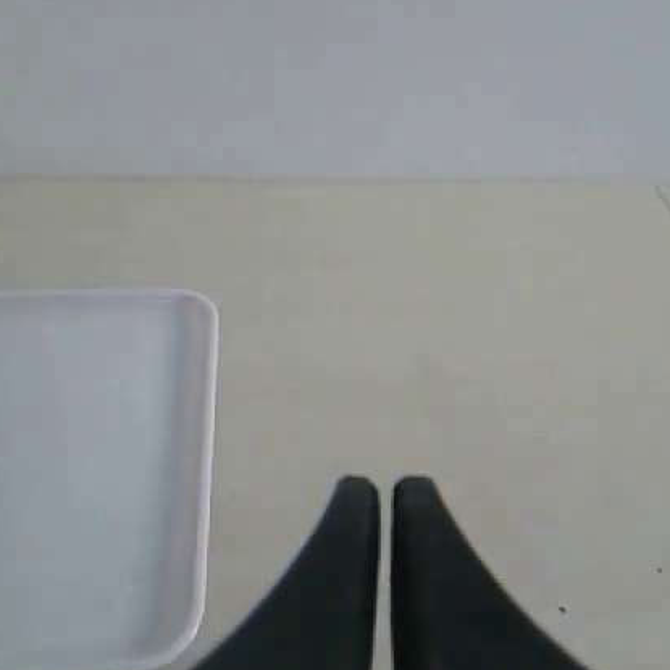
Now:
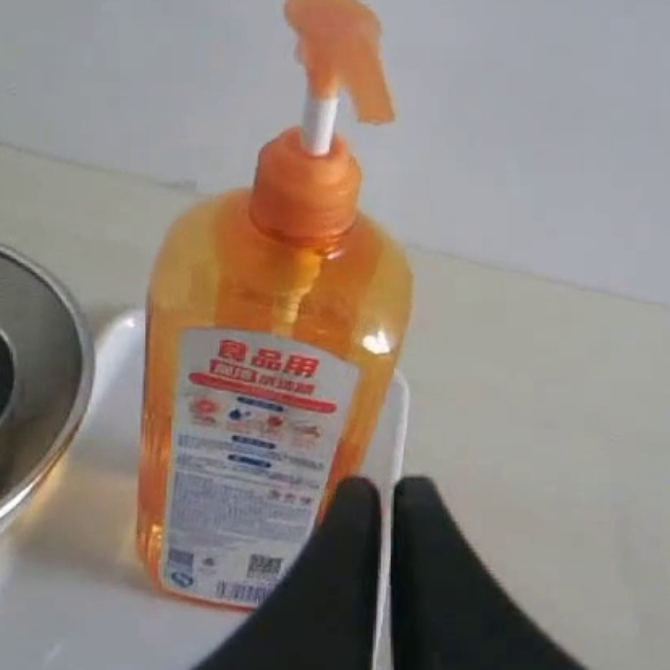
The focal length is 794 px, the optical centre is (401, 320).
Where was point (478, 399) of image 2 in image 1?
[291, 303]
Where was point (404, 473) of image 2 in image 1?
[226, 384]
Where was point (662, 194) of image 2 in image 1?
[418, 74]
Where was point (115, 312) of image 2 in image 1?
out of view
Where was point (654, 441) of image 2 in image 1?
[458, 301]
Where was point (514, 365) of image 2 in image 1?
[322, 265]
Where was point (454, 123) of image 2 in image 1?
[202, 47]
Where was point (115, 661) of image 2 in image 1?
out of view
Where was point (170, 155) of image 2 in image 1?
out of view
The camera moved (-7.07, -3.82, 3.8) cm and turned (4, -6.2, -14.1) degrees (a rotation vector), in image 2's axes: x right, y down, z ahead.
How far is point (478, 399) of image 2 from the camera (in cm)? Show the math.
Same point in image 1: (291, 303)
Lens distortion: small
Corrected for the turn = (291, 303) rotated by (-4, 6.2, 14.1) degrees = (377, 342)
Disparity in x = 377 - 478 = -101 px
Pixels from centre = 377 - 401 = -24 px
Depth = (focal length * move right - pixels from centre * move ahead) / disparity = (794 * (-7.07) - (-24) * 3.8) / (-101) = (-5613.58 - (-91.2)) / (-101) = -5522.38 / (-101) = 54.7 cm
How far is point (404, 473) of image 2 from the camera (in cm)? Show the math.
Same point in image 1: (226, 384)
Lens distortion: small
Corrected for the turn = (226, 384) rotated by (-4, 6.2, 14.1) degrees = (296, 404)
Disparity in x = 296 - 404 = -108 px
Pixels from centre = 296 - 401 = -105 px
Depth = (focal length * move right - pixels from centre * move ahead) / disparity = (794 * (-7.07) - (-105) * 3.8) / (-108) = (-5613.58 - (-399)) / (-108) = -5214.58 / (-108) = 48.3 cm
